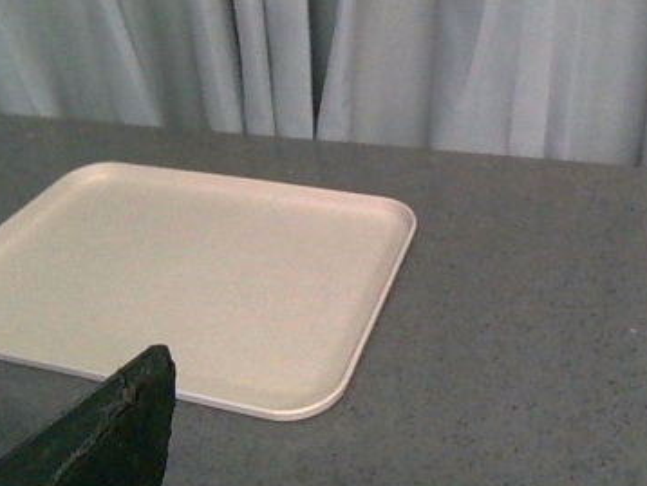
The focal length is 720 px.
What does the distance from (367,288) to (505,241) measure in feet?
0.382

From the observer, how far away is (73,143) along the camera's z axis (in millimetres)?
737

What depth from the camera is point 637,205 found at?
0.567 metres

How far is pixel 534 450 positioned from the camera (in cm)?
37.8

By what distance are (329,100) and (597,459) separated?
1.354 feet

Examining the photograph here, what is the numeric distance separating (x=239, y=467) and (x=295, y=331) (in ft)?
0.351

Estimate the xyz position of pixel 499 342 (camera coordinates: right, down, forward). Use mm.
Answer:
(112, 63, 449)

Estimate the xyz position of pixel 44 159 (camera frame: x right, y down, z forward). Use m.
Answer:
(-0.260, -0.079, 0.710)

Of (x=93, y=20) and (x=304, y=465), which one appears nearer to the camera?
(x=304, y=465)

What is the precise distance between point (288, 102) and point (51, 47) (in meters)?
0.260

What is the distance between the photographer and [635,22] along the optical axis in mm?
559

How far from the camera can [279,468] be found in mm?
388

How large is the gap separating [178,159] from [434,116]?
24.2 cm

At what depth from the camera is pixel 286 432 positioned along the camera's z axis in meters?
0.407

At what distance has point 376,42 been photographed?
632 millimetres

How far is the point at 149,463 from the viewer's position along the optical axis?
9.5 cm

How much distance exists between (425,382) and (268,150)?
0.336 meters

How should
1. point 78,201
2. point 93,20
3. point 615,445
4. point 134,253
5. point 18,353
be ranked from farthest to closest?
1. point 93,20
2. point 78,201
3. point 134,253
4. point 18,353
5. point 615,445

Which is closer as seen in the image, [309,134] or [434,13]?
[434,13]

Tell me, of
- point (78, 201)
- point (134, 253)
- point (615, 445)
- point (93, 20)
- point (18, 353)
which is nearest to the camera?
point (615, 445)

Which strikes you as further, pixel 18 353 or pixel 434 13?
pixel 434 13

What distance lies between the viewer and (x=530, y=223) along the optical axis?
0.557 meters

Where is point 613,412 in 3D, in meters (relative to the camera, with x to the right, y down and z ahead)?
(0.164, 0.096, 0.394)
